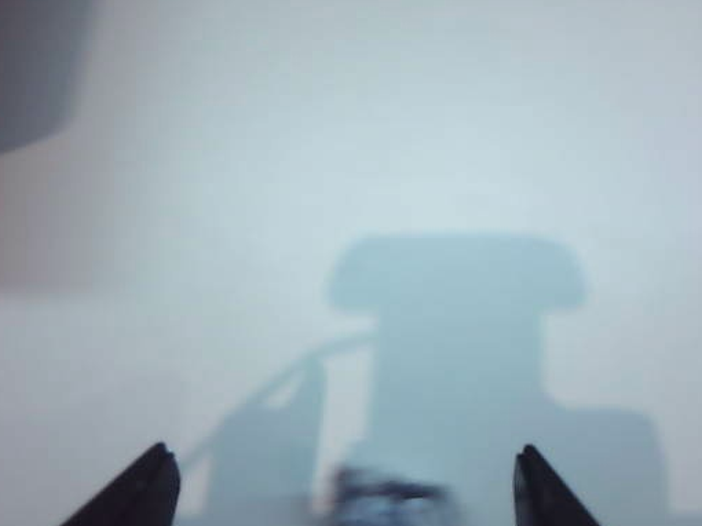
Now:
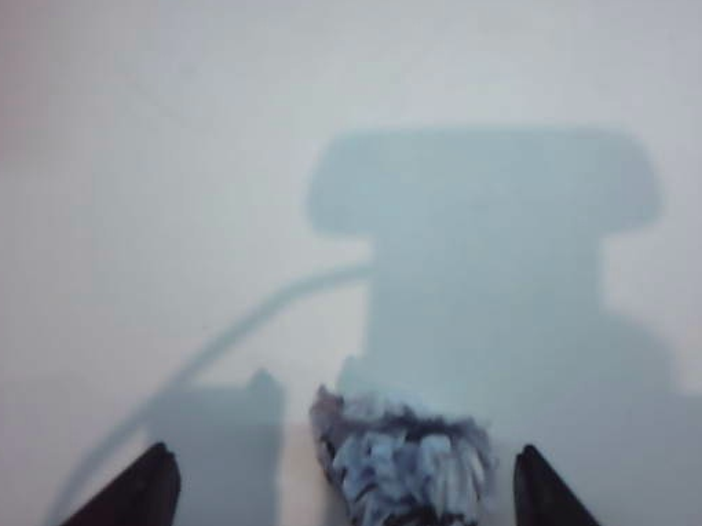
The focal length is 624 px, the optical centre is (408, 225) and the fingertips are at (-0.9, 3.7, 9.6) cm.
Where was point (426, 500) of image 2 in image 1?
out of view
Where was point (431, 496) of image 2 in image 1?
out of view
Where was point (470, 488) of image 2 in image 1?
out of view
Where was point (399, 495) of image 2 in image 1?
out of view
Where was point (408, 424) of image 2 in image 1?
[398, 489]
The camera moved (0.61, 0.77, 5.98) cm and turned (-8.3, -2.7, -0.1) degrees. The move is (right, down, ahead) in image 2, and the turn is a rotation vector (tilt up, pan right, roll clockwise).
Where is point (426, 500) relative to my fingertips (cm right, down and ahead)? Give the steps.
Match in image 1: out of view, so can't triangulate
Depth by eye ≈ 12.1 cm
Right of the camera = (x − centre x) × depth / focal length = (426 − 408) × 12.1 / 624 = 0.3 cm
Down from the camera = (y − centre y) × depth / focal length = (500 − 225) × 12.1 / 624 = 5.3 cm
From the fingertips = (right, down, depth) − fingertips = (0.3, 5.3, 12.1) − (-0.9, 3.7, 9.6) = (1.2, 1.6, 2.5) cm
Would closing now pinch that exact spot? no
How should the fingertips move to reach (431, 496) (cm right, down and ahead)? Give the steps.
Match in image 1: out of view, so can't triangulate
Depth by eye ≈ 12.1 cm
Right of the camera = (x − centre x) × depth / focal length = (431 − 408) × 12.1 / 624 = 0.4 cm
Down from the camera = (y − centre y) × depth / focal length = (496 − 225) × 12.1 / 624 = 5.3 cm
From the fingertips = (right, down, depth) − fingertips = (0.4, 5.3, 12.1) − (-0.9, 3.7, 9.6) = (1.3, 1.6, 2.5) cm
Would closing now pinch that exact spot? no
